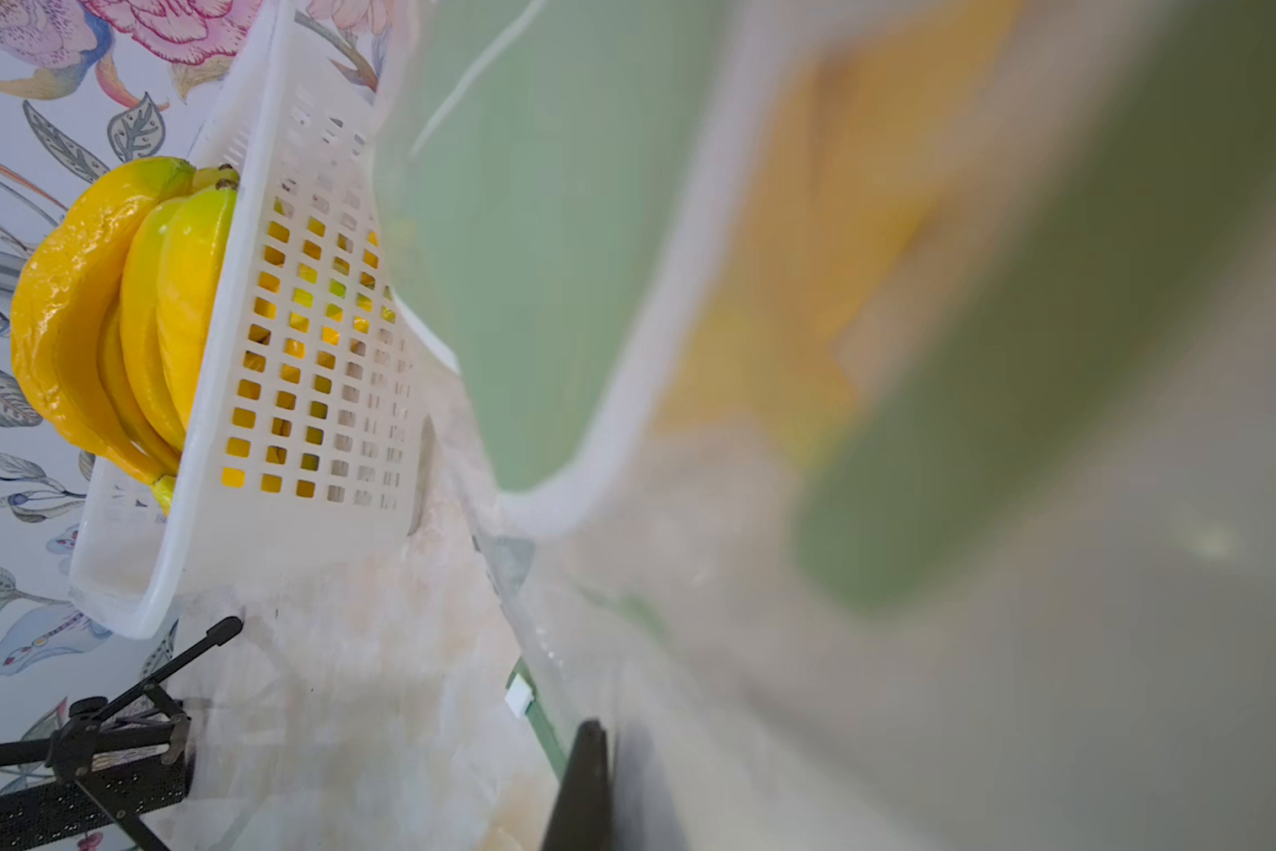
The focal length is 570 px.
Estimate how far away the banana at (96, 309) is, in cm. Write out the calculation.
Physical span ≈ 16.0 cm
Endpoints: (86, 449), (107, 172)
Span in pixels = √((107 − 86)² + (449 − 172)²) = 278 px
Distance = focal length × physical span ÷ span in pixels = 570 × 16.0 ÷ 278 = 32.8 cm
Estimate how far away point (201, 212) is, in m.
0.218
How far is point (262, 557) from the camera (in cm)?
22.1
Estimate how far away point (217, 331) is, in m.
0.201
